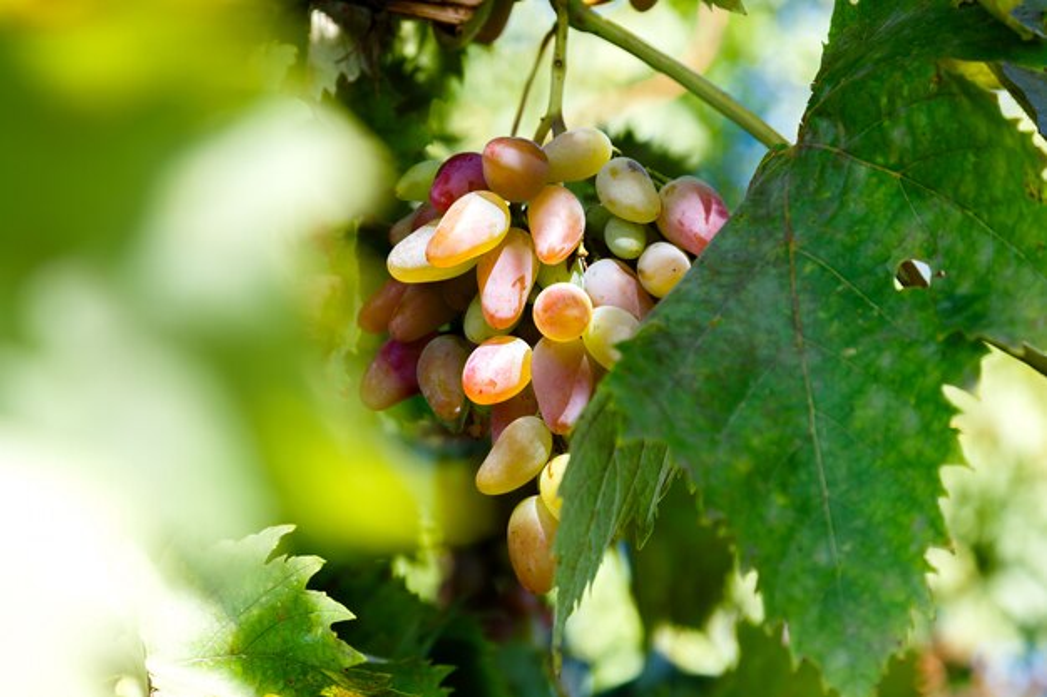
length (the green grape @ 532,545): 0.029 m.
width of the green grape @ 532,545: 0.014 m.
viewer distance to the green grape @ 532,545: 0.618 m.
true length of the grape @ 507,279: 0.032 m.
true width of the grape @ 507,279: 0.018 m.
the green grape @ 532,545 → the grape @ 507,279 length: 0.083 m.
